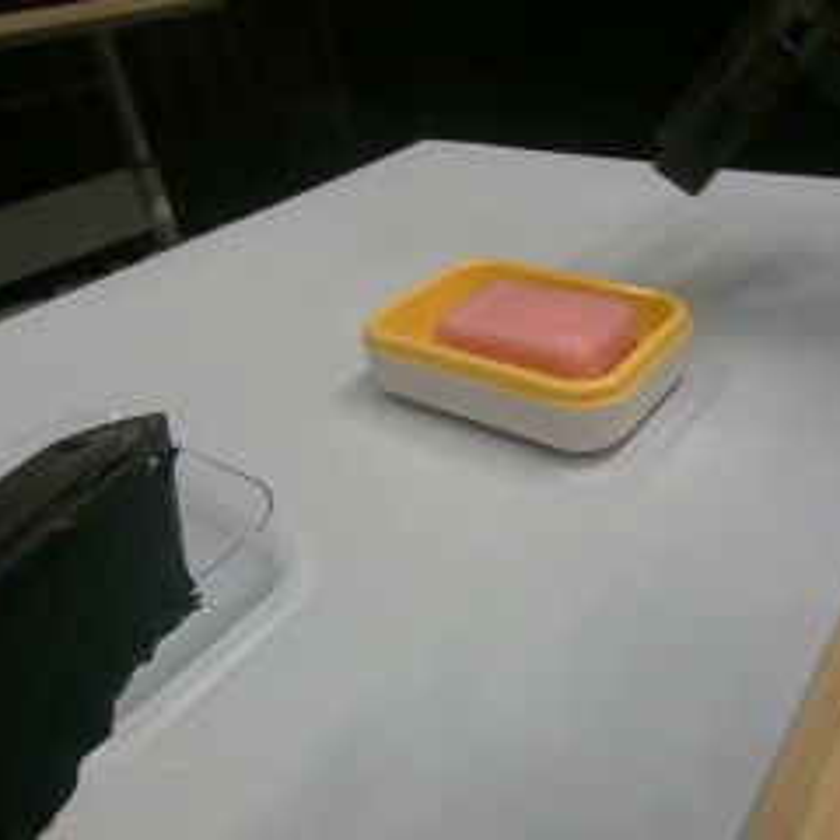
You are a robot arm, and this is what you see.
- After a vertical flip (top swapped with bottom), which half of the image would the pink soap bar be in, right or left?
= right
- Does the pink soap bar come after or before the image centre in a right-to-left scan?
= before
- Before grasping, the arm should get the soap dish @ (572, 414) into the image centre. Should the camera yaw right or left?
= right
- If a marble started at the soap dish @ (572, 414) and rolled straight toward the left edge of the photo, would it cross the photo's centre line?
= yes
